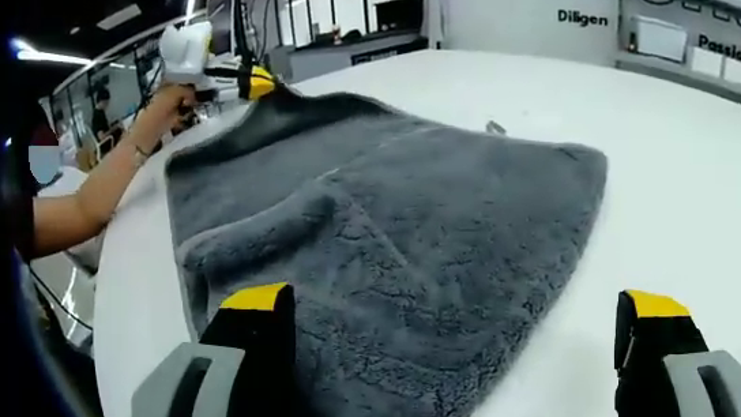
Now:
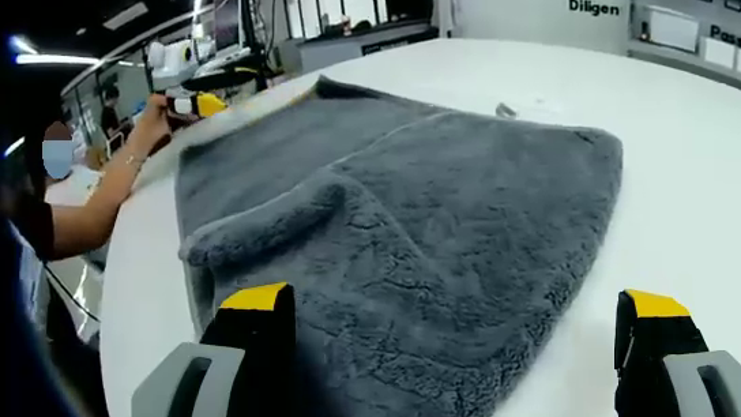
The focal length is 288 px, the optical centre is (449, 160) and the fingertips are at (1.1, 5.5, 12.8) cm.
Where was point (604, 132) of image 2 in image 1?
[588, 149]
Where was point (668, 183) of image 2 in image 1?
[650, 195]
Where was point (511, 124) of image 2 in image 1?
[498, 140]
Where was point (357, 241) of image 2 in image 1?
[346, 251]
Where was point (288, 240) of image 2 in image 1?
[279, 249]
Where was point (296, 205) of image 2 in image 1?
[288, 215]
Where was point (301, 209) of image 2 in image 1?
[293, 219]
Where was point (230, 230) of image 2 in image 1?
[225, 237]
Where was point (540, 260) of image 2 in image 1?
[519, 272]
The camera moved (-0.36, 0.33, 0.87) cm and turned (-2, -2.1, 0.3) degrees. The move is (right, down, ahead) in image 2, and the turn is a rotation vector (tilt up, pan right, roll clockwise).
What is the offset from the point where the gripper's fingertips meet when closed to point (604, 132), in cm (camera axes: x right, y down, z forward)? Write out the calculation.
Same point in image 1: (588, 149)
Lens distortion: too large to triangulate
Depth ≈ 24.4 cm
Right of the camera ≈ 14.6 cm
Down from the camera ≈ -2.6 cm
Offset = (right, down, depth) - fingertips = (14.6, -2.6, 24.4) - (1.1, 5.5, 12.8) = (13.5, -8.1, 11.6) cm
Between the fingers? no
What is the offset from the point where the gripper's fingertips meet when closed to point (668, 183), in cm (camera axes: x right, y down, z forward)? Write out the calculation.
Same point in image 1: (650, 195)
Lens distortion: too large to triangulate
Depth ≈ 20.2 cm
Right of the camera ≈ 19.4 cm
Down from the camera ≈ 2.0 cm
Offset = (right, down, depth) - fingertips = (19.4, 2.0, 20.2) - (1.1, 5.5, 12.8) = (18.3, -3.5, 7.4) cm
Between the fingers? no
